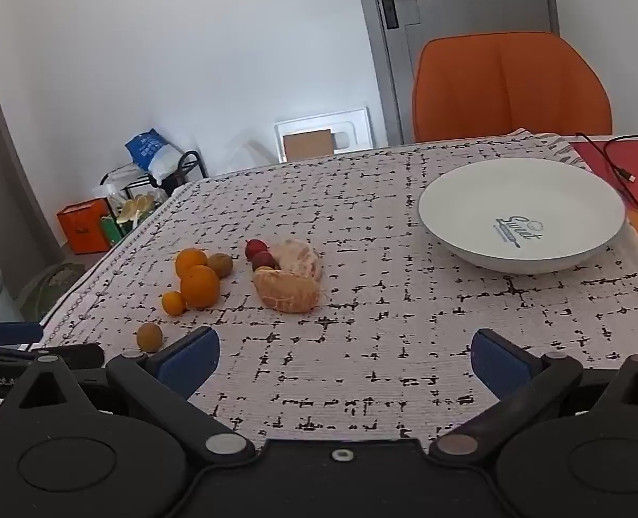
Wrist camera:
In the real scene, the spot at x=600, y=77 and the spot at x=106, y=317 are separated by 162.4 centimeters, point to point.
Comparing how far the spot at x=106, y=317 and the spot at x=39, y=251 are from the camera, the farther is the spot at x=39, y=251.
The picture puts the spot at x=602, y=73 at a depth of 104.9 centimeters.
